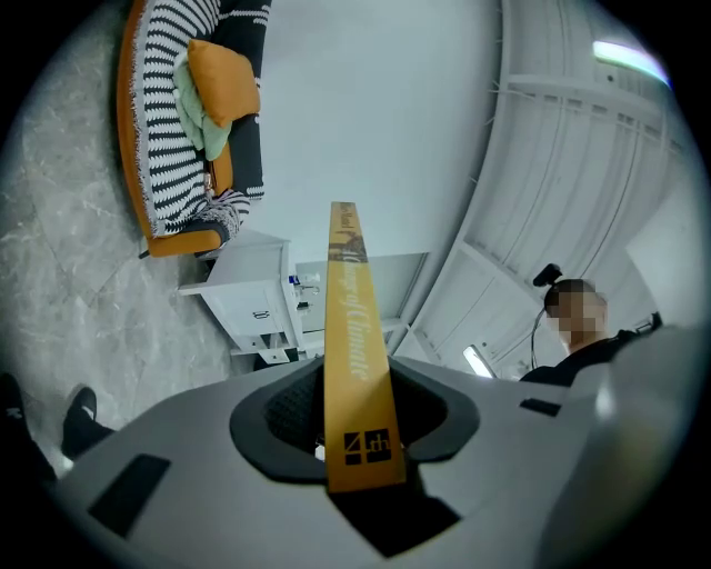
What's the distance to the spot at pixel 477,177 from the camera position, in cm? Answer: ~135.1 cm.
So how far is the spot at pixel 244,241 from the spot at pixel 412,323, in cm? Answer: ~272.9 cm.
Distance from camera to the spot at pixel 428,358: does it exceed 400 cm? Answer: No.
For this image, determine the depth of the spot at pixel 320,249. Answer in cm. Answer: ~147.6 cm.
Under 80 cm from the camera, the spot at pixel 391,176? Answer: No.
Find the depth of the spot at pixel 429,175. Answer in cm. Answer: ~127.4 cm.
